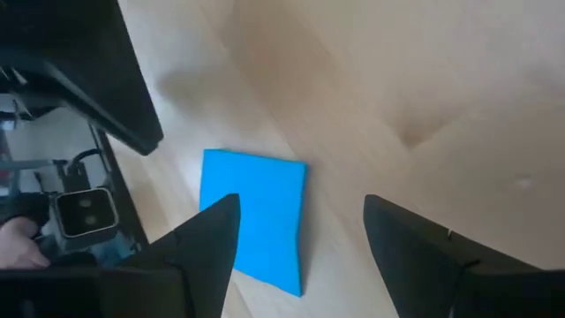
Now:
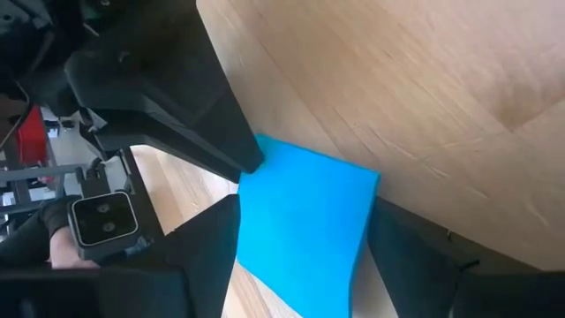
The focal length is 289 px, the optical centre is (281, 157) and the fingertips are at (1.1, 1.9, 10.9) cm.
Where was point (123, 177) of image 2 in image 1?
[102, 174]
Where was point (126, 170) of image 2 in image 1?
[106, 167]
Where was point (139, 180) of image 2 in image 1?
[120, 178]
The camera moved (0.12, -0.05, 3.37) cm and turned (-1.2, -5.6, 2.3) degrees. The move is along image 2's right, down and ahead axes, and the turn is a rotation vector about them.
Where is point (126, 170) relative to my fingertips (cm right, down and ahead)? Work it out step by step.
Match in image 1: (106, 167)
Lens distortion: small
With the camera's turn undone = (106, 167) rotated by (1.2, 5.6, -2.3) degrees = (143, 167)
Disparity in x = 143 - 126 = 17 px
Pixels from centre = 143 - 281 = -138 px
Depth = (focal length × move right - pixels from centre × move ahead) / disparity = (289 × 0.12 - (-138) × 3.37) / 17 = (34.68 - (-465.06)) / 17 = 499.74 / 17 = 29.4 cm
Right of the camera = (x - centre x) × depth / focal length = (126 - 281) × 29.4 / 289 = -15.8 cm
Down from the camera = (y - centre y) × depth / focal length = (170 - 157) × 29.4 / 289 = 1.3 cm
Offset = (right, down, depth) - fingertips = (-15.8, 1.3, 29.4) - (1.1, 1.9, 10.9) = (-16.9, -0.6, 18.5) cm
Between the fingers? no
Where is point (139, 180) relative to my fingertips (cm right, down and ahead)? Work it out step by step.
Match in image 1: (120, 178)
Lens distortion: small
With the camera's turn undone = (120, 178) rotated by (1.2, 5.6, -2.3) degrees = (156, 177)
Disparity in x = 156 - 139 = 17 px
Pixels from centre = 156 - 281 = -125 px
Depth = (focal length × move right - pixels from centre × move ahead) / disparity = (289 × 0.12 - (-125) × 3.37) / 17 = (34.68 - (-421.25)) / 17 = 455.93 / 17 = 26.8 cm
Right of the camera = (x - centre x) × depth / focal length = (139 - 281) × 26.8 / 289 = -13.2 cm
Down from the camera = (y - centre y) × depth / focal length = (180 - 157) × 26.8 / 289 = 2.1 cm
Offset = (right, down, depth) - fingertips = (-13.2, 2.1, 26.8) - (1.1, 1.9, 10.9) = (-14.3, 0.2, 15.9) cm
Between the fingers? no
